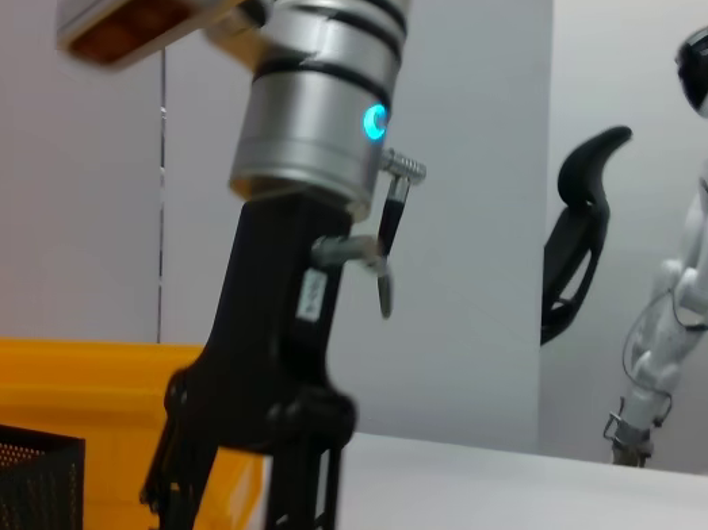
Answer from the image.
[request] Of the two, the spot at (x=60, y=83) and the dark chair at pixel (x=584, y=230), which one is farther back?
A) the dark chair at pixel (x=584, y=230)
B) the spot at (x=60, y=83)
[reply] A
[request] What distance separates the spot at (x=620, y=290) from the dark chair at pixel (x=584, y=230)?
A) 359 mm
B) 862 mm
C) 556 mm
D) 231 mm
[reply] C
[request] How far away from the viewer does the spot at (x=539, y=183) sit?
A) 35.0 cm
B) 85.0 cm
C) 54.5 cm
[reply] B
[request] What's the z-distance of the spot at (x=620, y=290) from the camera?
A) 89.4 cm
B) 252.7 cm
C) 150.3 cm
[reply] B
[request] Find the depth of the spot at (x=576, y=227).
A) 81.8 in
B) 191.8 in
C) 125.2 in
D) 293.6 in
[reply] A
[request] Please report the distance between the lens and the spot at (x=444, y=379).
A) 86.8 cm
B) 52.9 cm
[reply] A
